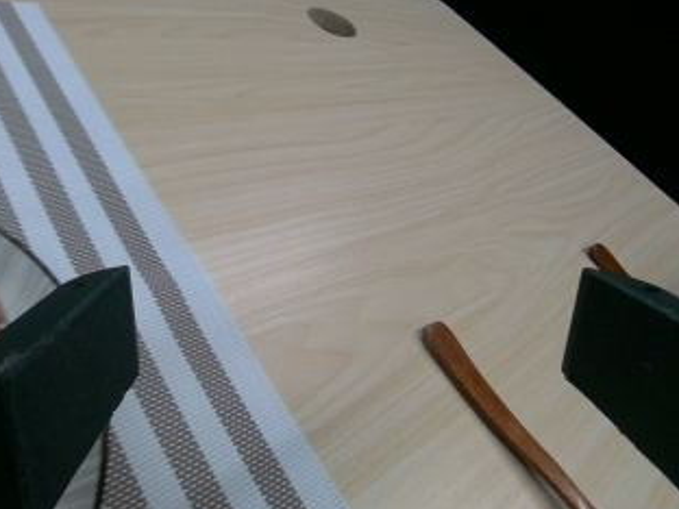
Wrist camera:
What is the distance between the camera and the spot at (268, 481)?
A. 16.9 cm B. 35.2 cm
A

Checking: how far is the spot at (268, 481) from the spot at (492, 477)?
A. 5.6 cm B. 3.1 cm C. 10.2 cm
C

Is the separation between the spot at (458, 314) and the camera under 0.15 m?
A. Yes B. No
B

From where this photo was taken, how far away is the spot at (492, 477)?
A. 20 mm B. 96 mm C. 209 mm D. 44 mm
C

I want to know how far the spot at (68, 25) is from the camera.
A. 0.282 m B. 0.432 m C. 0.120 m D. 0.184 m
A

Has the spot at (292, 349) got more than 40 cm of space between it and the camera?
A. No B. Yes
A

